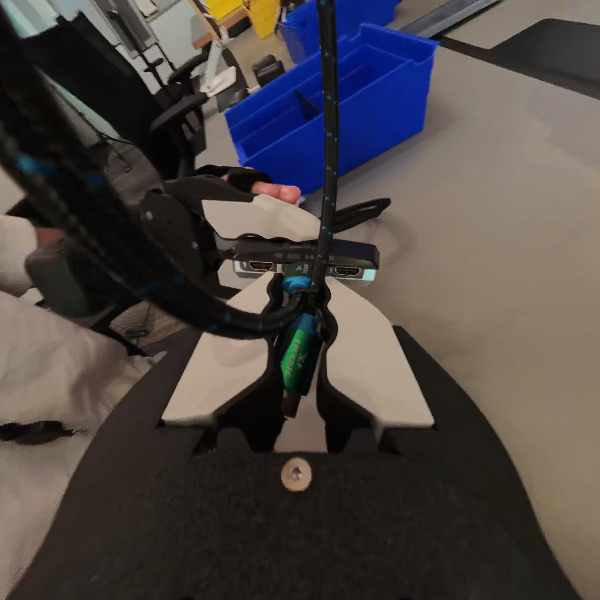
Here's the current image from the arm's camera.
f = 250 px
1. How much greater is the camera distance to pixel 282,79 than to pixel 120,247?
41.0 cm more distance.
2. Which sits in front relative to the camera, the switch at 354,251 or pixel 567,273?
The switch at 354,251 is the nearer one.
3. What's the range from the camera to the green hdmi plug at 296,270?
It's about 13.6 cm away.
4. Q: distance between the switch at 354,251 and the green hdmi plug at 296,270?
Estimated: 3.9 cm.
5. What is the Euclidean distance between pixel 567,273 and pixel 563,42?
Roughly 41.7 cm in a straight line.
